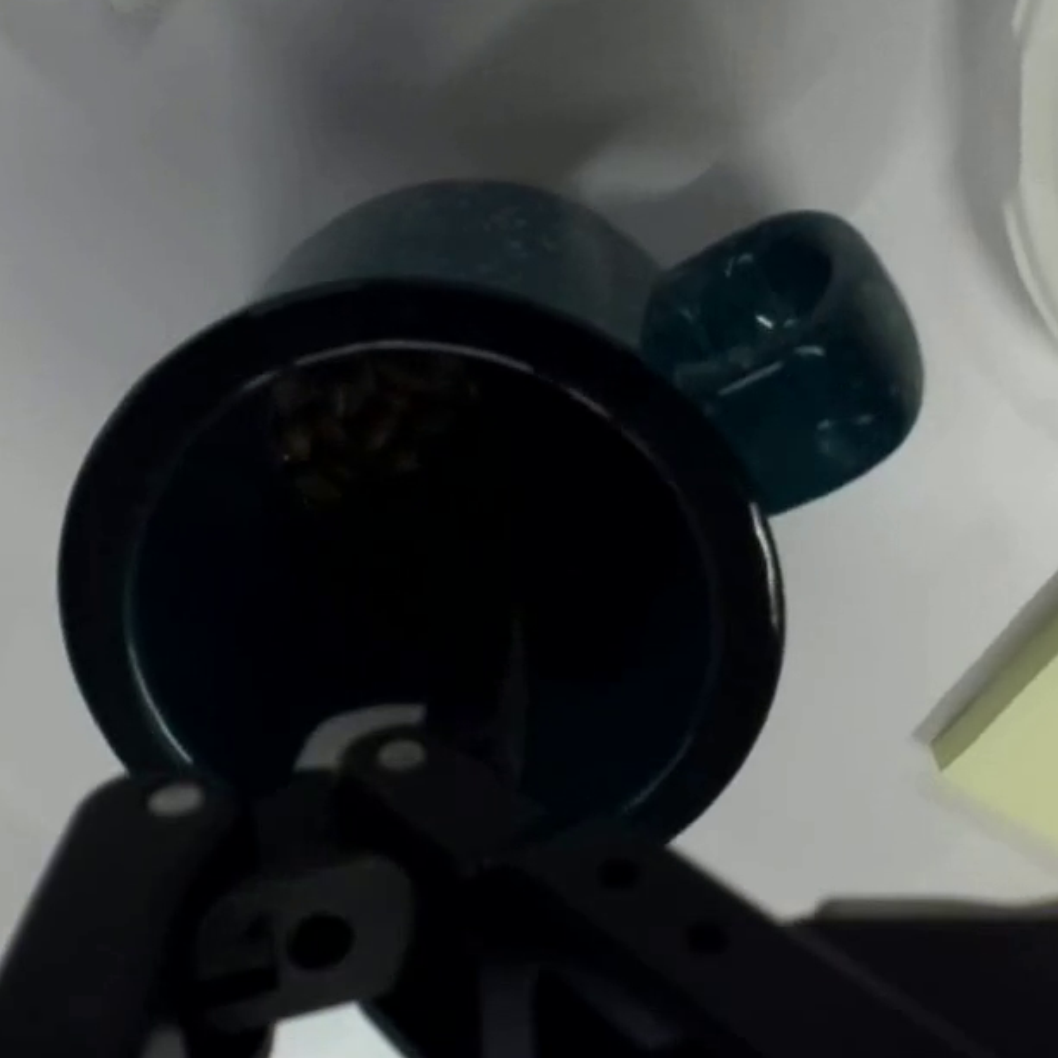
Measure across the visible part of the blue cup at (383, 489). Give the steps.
True size ≈ 8.8 cm
Opposite edges: (87, 461), (764, 526)
Apparent size = √((764 − 87)² + (526 − 461)²) = 680 px
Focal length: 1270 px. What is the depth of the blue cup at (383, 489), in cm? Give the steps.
Distance from the camera = focal length × true size / apparent size = 1270 × 8.8 / 680 = 16.4 cm
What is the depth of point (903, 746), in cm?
30.0
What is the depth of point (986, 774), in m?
0.29
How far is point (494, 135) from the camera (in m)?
0.24
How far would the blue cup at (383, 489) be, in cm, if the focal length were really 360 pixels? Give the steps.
Distance from the camera = focal length × true size / apparent size = 360 × 8.8 / 680 = 4.7 cm
